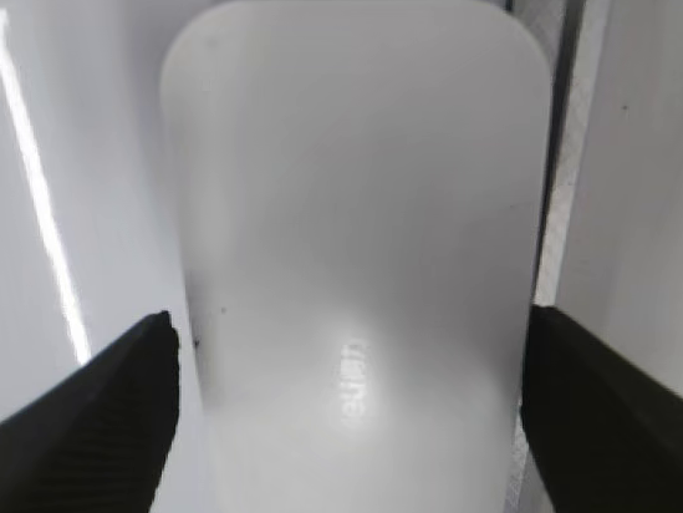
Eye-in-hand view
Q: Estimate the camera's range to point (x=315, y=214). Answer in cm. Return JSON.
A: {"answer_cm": 11.1}
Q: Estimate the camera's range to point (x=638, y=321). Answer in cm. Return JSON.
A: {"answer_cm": 16.4}
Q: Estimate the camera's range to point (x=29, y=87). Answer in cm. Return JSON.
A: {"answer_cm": 14.8}
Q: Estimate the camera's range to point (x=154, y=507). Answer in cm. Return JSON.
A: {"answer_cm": 21.3}
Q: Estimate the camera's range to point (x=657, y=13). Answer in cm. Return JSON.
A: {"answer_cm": 12.8}
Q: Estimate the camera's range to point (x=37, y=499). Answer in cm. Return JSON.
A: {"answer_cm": 7.1}
